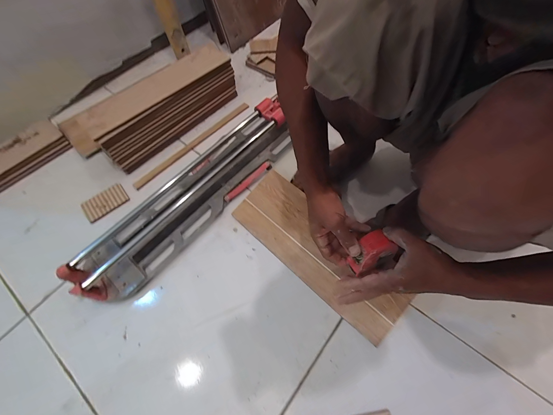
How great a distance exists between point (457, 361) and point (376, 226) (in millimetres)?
273

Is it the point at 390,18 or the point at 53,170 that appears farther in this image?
the point at 53,170

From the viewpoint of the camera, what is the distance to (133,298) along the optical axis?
0.493 m

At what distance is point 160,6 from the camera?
0.771 meters

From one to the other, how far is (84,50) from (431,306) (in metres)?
1.218

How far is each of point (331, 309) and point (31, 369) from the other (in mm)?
573

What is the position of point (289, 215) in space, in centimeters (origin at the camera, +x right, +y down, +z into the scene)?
(2.9, 1.8, 55.8)

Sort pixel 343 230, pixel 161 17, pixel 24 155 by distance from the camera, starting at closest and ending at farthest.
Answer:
1. pixel 343 230
2. pixel 24 155
3. pixel 161 17

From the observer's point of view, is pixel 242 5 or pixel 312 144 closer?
pixel 312 144

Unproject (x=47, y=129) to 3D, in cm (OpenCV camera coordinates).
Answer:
(-64.5, -21.9, 68.4)

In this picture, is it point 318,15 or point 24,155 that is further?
point 24,155

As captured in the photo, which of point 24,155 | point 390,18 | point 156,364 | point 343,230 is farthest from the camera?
point 24,155

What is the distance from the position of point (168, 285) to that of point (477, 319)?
0.613m

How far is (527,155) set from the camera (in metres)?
0.145

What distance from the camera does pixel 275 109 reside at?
0.621m

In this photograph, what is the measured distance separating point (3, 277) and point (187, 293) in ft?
1.330

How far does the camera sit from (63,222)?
573 mm

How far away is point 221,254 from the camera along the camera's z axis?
21.17 inches

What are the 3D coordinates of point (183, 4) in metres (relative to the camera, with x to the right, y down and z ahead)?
(-0.324, -0.710, 0.848)

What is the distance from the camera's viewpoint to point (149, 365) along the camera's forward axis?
1.475 feet

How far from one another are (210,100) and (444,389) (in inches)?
32.37

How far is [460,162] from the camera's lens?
0.568 feet

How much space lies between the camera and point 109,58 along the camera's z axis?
0.866m
